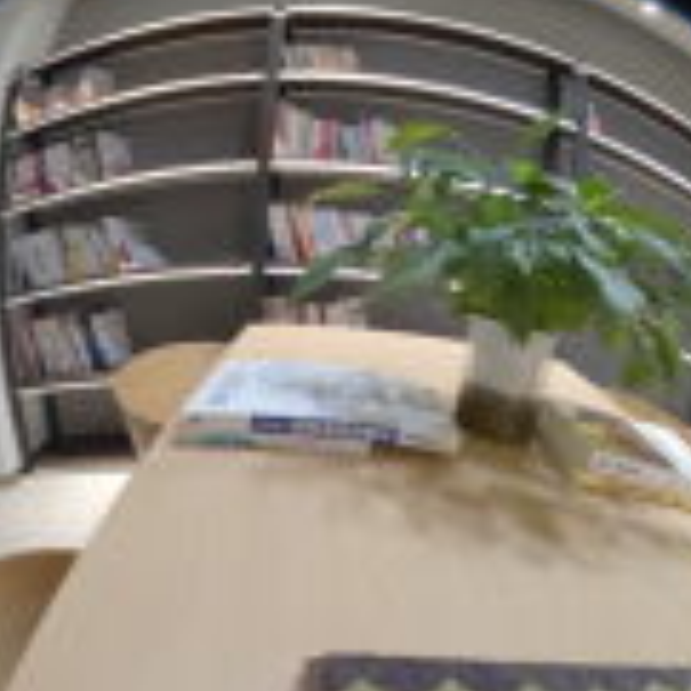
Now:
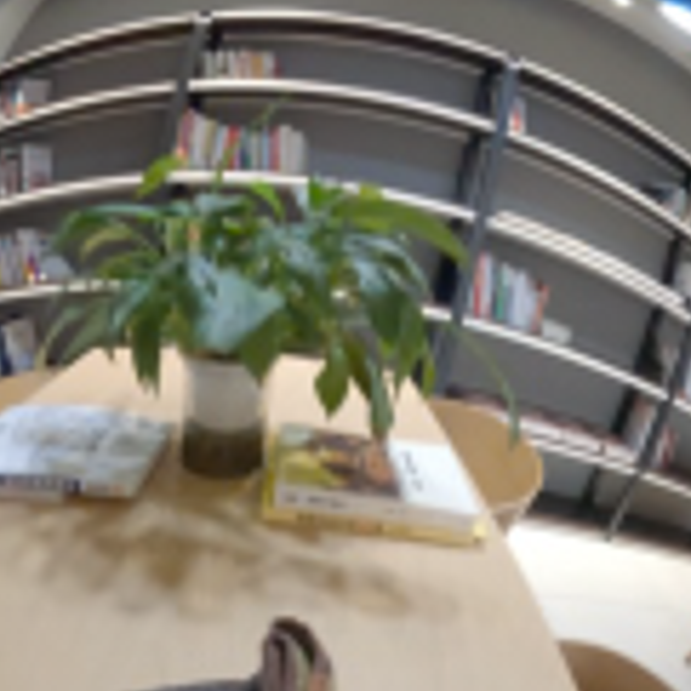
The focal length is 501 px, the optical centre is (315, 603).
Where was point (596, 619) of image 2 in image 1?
out of view
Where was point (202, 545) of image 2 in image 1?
[548, 503]
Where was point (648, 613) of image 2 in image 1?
out of view
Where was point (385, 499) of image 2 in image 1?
[667, 470]
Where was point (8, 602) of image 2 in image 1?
[389, 554]
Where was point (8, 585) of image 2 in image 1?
[373, 536]
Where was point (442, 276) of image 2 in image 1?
hidden
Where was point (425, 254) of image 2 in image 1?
hidden
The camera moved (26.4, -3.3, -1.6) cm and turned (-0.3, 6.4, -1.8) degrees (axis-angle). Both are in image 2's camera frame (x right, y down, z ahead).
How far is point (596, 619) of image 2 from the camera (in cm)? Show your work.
Same point in image 1: out of view, so can't triangulate
Estimated depth ≈ 172.9 cm
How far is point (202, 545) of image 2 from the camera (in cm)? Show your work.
Same point in image 1: (548, 503)
Lens distortion: too large to triangulate
Estimated depth ≈ 44.3 cm
